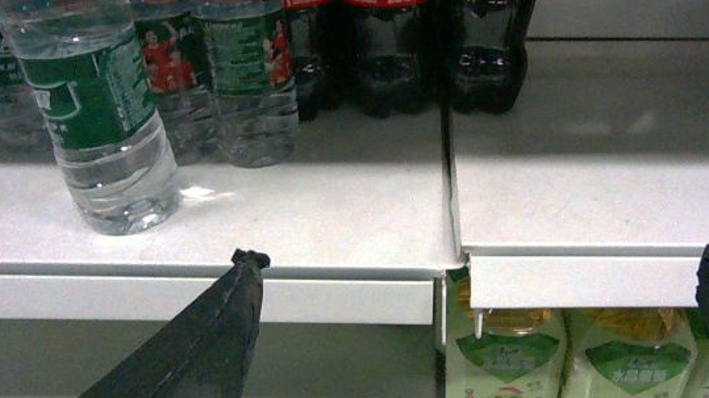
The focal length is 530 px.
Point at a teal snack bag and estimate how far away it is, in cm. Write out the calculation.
Location: (503, 375)
Opposite edges: (446, 355), (562, 358)
Size in the image = √((562 - 446)² + (358 - 355)²) = 116 px
Real size ≈ 9.2 cm
Depth = focal length · real size / size in the image = 530 · 9.2 / 116 = 42.0 cm
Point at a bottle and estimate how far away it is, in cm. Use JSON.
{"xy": [62, 0], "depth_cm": 26.1}
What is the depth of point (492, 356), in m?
0.407
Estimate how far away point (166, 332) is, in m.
0.078
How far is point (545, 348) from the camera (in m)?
0.408
